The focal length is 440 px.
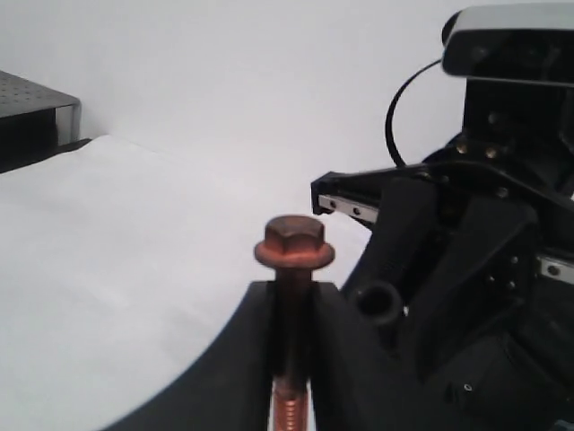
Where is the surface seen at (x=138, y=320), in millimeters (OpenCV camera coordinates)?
(-149, 124, 446)

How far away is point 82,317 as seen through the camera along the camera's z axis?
1.420ft

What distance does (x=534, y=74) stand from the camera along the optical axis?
0.584 feet

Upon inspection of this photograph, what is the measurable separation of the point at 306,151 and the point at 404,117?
0.16 meters

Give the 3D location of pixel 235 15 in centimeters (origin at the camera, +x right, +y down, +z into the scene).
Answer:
(-7.7, -26.5, 65.5)

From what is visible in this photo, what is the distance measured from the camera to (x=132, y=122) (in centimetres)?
76.5

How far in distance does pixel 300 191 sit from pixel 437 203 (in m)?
0.54

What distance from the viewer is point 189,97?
720 mm

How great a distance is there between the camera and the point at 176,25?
2.240ft

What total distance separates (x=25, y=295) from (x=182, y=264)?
16.4 cm

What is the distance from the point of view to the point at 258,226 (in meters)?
0.66

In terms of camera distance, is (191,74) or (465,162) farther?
(191,74)

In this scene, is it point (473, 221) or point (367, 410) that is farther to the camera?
point (473, 221)

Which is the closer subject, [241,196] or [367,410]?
[367,410]

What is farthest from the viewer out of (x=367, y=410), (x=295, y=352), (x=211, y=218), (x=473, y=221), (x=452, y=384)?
(x=211, y=218)

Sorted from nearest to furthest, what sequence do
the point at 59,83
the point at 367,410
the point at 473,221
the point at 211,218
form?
the point at 367,410 → the point at 473,221 → the point at 211,218 → the point at 59,83

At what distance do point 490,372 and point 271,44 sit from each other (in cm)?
50.4

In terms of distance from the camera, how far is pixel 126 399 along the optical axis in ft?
1.20

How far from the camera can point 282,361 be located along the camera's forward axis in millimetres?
107

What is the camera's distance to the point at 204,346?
0.43 metres

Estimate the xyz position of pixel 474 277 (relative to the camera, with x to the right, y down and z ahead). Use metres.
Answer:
(0.066, 0.029, 0.158)

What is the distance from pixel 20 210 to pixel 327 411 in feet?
1.90

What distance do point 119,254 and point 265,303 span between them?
1.545 ft
